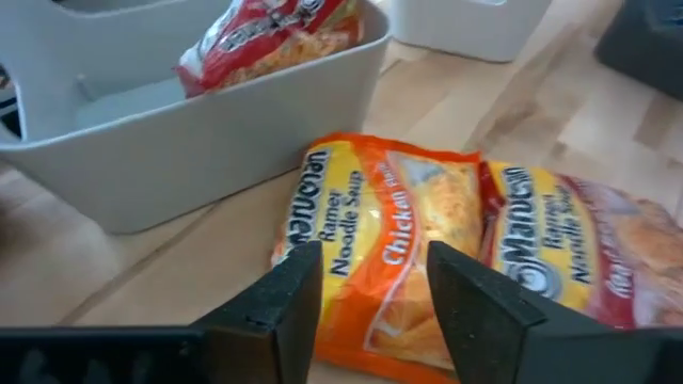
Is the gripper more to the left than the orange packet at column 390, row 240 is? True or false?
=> True.
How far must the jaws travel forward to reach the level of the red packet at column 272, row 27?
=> 0.091 metres.
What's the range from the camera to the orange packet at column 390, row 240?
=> 0.159 metres.
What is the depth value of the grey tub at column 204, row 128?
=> 0.155 metres.
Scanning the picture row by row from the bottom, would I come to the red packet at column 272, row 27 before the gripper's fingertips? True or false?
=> False.
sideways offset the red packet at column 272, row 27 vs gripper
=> Left 0.046 metres.
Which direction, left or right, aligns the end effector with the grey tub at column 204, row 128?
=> Left.
